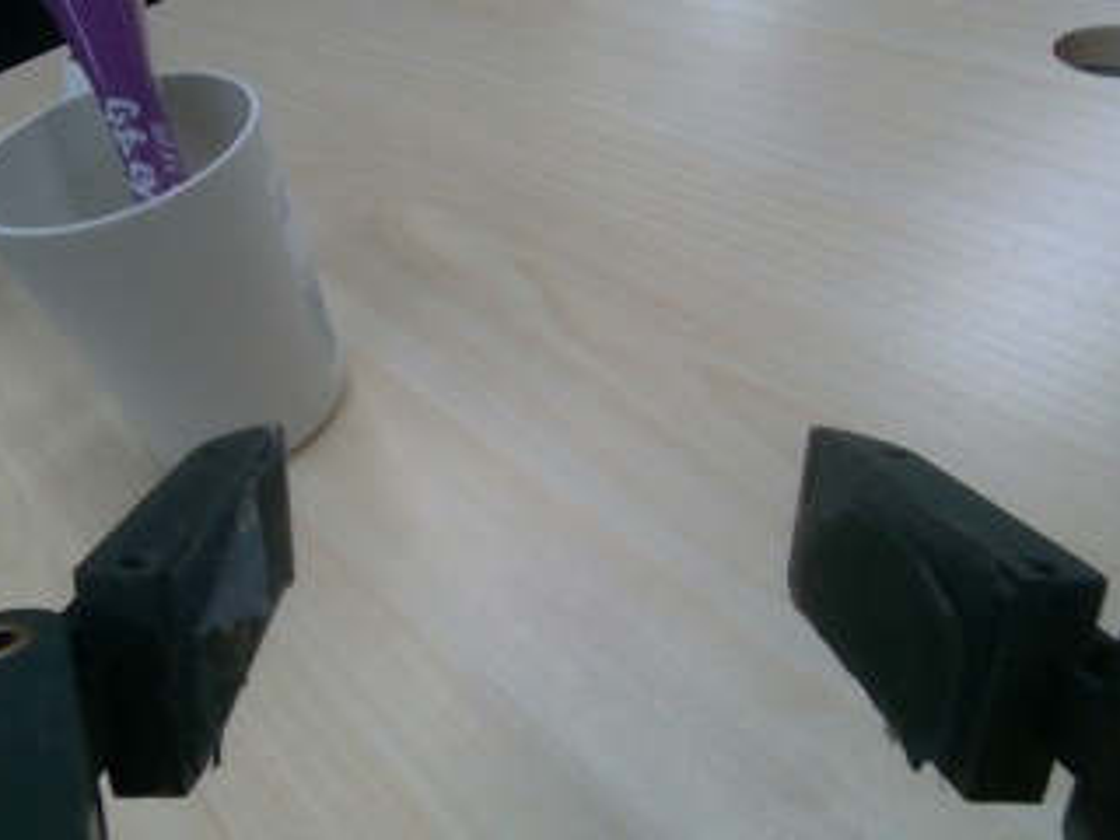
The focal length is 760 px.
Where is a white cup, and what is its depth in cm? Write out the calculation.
Position in the image: (169, 281)
Endpoints: (50, 318), (298, 233)
Size in pixels = sqrt((298 - 50)^2 + (318 - 233)^2) = 262 px
True size: about 6.7 cm
Depth = focal length * true size / size in pixels = 760 * 6.7 / 262 = 19.4 cm
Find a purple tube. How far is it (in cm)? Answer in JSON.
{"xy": [124, 85], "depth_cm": 18.4}
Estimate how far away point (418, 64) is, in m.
0.419
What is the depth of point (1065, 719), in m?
0.066
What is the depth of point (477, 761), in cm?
17.6
